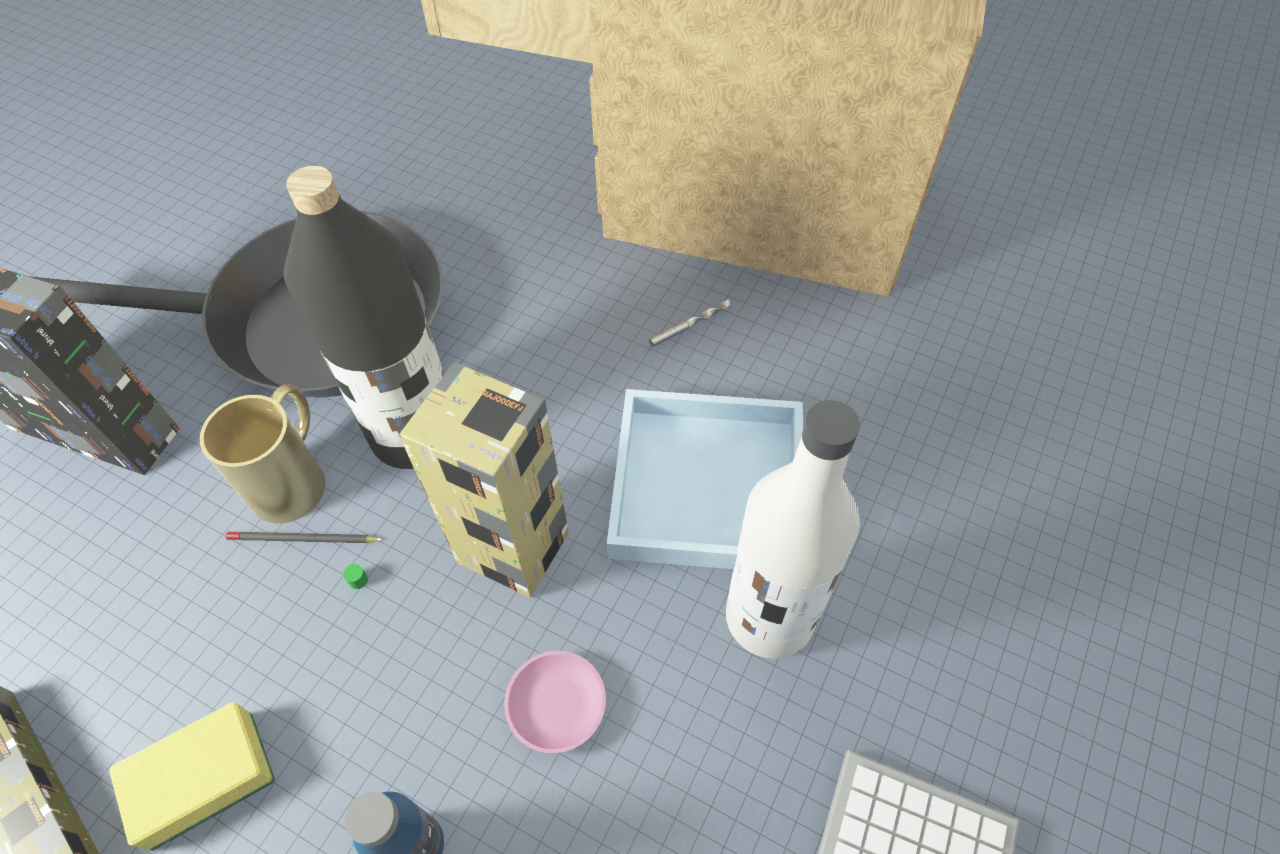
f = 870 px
Estimate how far from the lens the tray at <693, 473> is. [inches] Number only. -> 32.1
Estimate how far from the lens the pen at <300, 537> is. [inches] Number only. -> 30.7
Estimate how far from the lens the mug at <275, 473> is. [inches] Number only. -> 29.0
Estimate how far from the lens the sponge at <190, 777> is. [inches] Number only. -> 25.4
Estimate how far from the lens the spot at <1149, 131> is. [inches] Number only. -> 42.3
Estimate how far from the lens the spot at <391, 421> is. [inches] Number only. -> 29.8
